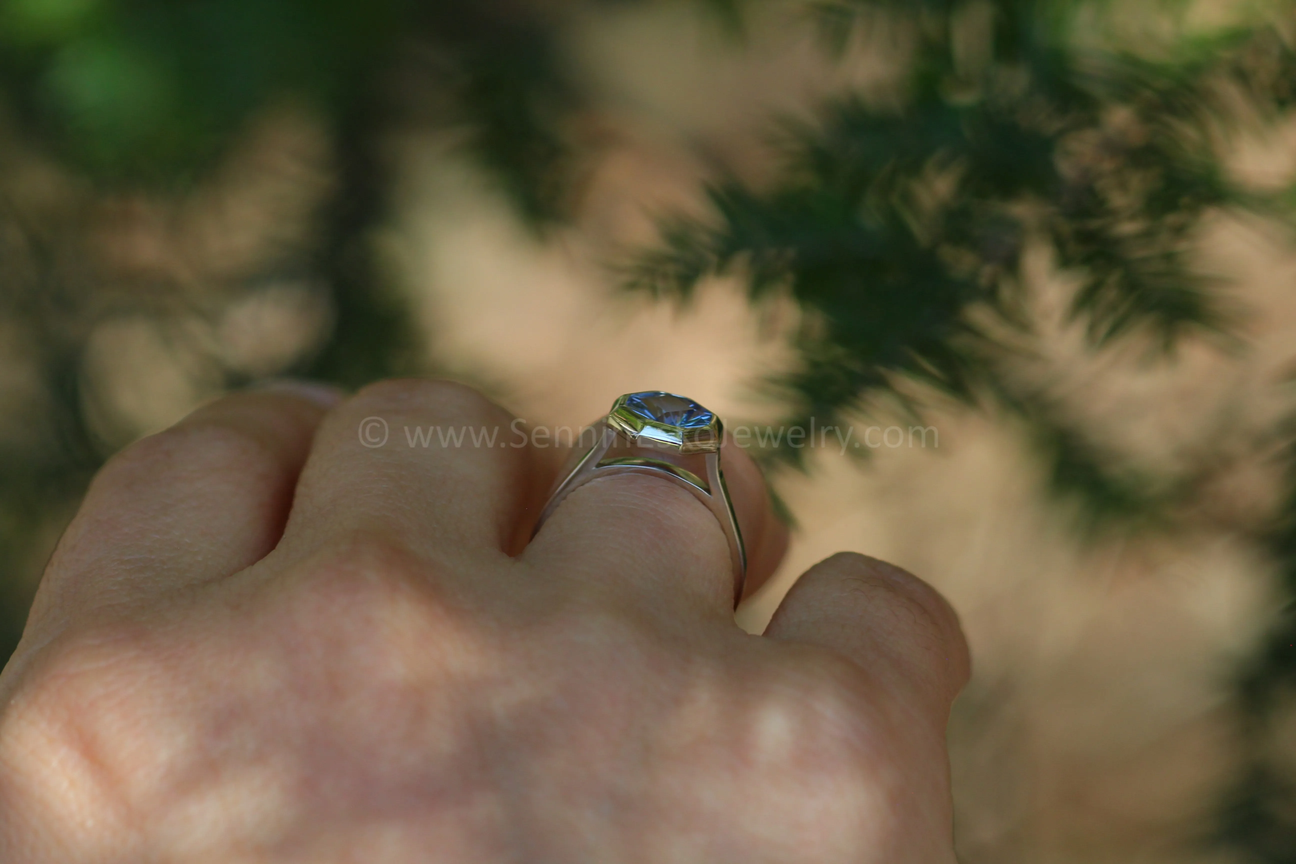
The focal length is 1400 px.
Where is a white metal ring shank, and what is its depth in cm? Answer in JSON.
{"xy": [666, 472], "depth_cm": 11.5}
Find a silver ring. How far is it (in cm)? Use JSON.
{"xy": [664, 439], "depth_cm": 11.4}
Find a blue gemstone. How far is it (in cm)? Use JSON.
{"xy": [669, 409], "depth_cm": 11.5}
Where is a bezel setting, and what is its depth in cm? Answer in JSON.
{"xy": [664, 429], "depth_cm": 11.5}
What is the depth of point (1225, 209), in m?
0.131
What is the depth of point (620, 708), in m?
0.100
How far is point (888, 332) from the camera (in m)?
0.135
